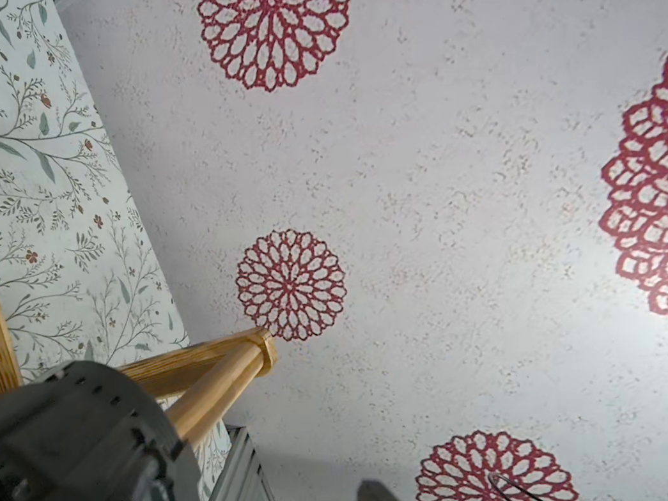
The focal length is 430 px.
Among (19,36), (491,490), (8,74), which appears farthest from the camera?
(491,490)

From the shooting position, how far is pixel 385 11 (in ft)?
1.88

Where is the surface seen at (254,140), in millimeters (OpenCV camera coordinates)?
(-122, -150, 624)

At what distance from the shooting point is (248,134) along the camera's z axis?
2.043 ft

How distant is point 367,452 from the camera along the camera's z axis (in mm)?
730

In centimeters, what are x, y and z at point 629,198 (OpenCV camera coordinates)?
(32.5, -5.5, 60.5)

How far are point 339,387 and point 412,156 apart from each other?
348 millimetres

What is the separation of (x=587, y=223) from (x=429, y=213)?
0.570 feet

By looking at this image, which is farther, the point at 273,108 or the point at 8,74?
the point at 273,108

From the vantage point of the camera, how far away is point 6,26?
16.23 inches

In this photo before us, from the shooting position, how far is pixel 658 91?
57.7 centimetres

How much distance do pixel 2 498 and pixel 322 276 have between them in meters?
0.60

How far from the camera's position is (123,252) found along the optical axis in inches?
19.84

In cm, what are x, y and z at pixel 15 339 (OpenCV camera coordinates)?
(-27.5, 7.3, 31.6)

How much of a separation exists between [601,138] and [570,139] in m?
0.03

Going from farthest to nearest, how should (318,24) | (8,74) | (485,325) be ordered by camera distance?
(485,325) > (318,24) > (8,74)

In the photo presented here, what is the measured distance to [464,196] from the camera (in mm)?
620

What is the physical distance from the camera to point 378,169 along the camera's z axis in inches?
24.47

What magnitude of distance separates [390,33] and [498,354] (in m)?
0.43

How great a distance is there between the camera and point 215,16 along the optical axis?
58.7cm

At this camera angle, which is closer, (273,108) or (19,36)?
(19,36)

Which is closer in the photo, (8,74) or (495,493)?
(8,74)

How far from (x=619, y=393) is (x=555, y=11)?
0.45 metres
